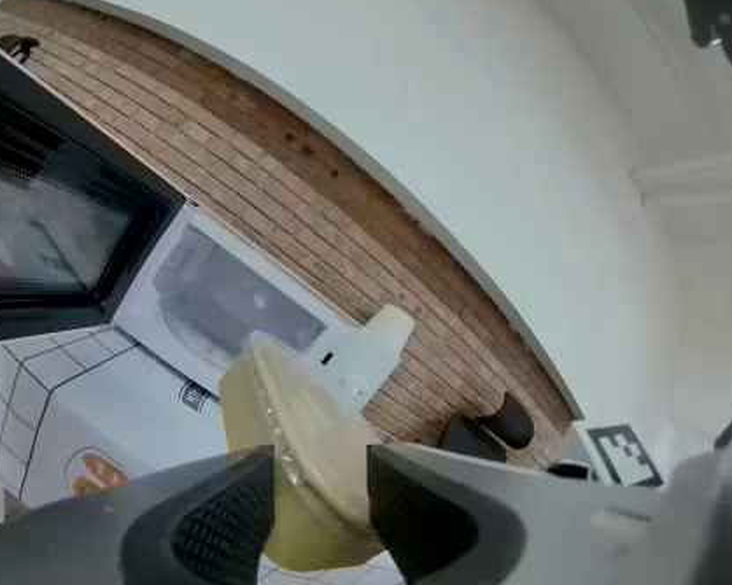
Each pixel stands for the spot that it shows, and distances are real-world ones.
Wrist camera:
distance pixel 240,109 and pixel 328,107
Looks like 0.310m.

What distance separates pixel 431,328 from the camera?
Looks like 1.018m.

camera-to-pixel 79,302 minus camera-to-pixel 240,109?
I'd say -0.515m.

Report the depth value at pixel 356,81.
Roughly 0.716m.

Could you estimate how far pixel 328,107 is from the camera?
Somewhere near 0.696m.

